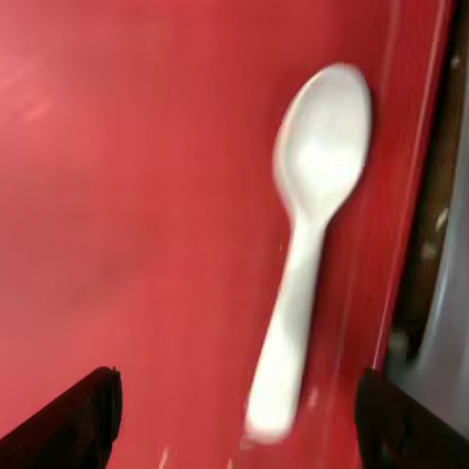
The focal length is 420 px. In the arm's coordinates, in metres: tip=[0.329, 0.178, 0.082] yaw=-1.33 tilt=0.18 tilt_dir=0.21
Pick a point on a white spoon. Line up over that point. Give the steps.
White spoon: pixel (322, 142)
Spot straight below the gripper: (235, 262)
Error right in the picture ≈ 0.032 m
Error up in the picture ≈ 0.051 m
Picture right, in the arm's axes = (cos(yaw), sin(yaw)) = (cos(-1.33), sin(-1.33)) = (0.238, -0.971)
Picture up, in the arm's axes = (-sin(yaw), cos(yaw)) = (0.971, 0.238)
Move = error right × picture right + error up × picture up = 0.032 × (0.238, -0.971) + 0.051 × (0.971, 0.238) = (0.057, -0.019) m
Target = tip + move = (0.329, 0.178) + (0.057, -0.019) = (0.386, 0.159) m
Distance to move = √(0.057² + (-0.019)²) = 0.060 m
Lined up already (within 0.02 m)? 0.060 ≥ 0.02, so no
